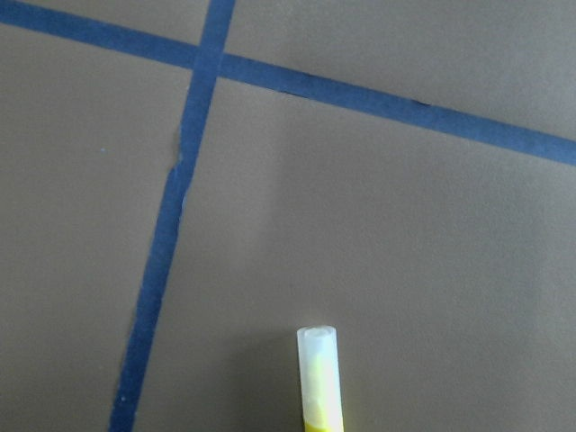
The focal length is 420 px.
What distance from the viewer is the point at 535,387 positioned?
0.587ft

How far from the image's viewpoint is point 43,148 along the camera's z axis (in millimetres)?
170

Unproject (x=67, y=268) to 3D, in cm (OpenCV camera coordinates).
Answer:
(-9.2, 2.2, 17.2)

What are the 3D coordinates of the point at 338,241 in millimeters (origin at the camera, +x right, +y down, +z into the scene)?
(21, 11, 175)

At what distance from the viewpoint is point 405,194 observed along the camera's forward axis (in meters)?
0.175

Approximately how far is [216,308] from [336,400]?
6.3cm

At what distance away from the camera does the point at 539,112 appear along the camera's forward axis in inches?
6.92

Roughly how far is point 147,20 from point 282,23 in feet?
0.181

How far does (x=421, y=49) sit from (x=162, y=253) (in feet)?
0.450

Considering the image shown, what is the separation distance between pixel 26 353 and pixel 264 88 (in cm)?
14.8

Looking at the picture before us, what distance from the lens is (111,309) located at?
0.567 ft

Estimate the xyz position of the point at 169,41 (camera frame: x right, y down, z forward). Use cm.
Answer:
(-4.9, -7.1, 17.0)

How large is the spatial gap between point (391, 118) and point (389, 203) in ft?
0.117

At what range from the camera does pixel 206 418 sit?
0.576 ft

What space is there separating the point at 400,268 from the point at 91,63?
0.154 meters

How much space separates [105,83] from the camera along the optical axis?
17.0cm

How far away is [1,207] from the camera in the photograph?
17.1 centimetres

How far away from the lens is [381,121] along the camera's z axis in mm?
174
